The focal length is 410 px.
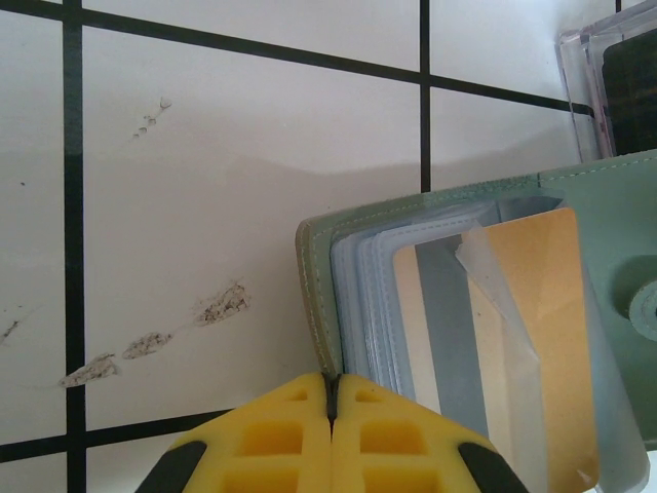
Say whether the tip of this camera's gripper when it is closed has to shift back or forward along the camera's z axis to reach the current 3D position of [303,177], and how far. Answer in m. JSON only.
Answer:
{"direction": "forward", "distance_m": 0.023}

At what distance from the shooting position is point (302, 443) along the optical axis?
67mm

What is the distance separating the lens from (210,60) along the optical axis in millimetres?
106

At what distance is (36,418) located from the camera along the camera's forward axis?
9.2cm

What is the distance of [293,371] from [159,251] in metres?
0.049

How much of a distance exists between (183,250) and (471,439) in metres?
0.078

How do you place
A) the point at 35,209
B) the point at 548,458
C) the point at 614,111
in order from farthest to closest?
the point at 614,111, the point at 548,458, the point at 35,209

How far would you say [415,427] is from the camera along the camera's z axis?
0.070m

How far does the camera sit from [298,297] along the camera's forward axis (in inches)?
4.56

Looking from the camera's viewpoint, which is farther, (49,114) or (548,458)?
(548,458)

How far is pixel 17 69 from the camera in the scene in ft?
0.296

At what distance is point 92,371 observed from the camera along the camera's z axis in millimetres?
96

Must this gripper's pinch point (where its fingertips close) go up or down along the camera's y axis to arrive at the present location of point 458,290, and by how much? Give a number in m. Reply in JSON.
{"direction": "up", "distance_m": 0.024}

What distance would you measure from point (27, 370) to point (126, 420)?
0.025 m

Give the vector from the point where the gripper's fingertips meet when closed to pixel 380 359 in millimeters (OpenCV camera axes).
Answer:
(11, -8, 2)

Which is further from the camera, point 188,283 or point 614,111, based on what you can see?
point 614,111

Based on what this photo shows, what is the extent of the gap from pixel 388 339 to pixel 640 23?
0.572 ft

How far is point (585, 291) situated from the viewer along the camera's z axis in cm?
11.3

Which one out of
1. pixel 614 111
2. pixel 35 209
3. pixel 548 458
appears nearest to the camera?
pixel 35 209

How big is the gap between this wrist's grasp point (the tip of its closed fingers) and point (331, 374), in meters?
0.006

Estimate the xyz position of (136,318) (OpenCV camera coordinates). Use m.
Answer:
(-0.047, 0.017, 0.100)

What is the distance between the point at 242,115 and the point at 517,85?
0.104 meters

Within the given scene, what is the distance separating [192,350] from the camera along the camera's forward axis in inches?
4.12

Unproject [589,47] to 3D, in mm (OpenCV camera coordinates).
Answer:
(107, -81, 163)

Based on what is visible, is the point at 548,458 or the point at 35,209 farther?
the point at 548,458

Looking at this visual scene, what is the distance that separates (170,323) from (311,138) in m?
0.063

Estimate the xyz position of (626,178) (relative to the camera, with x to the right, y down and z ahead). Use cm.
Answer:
(9.1, -2.1, 12.2)
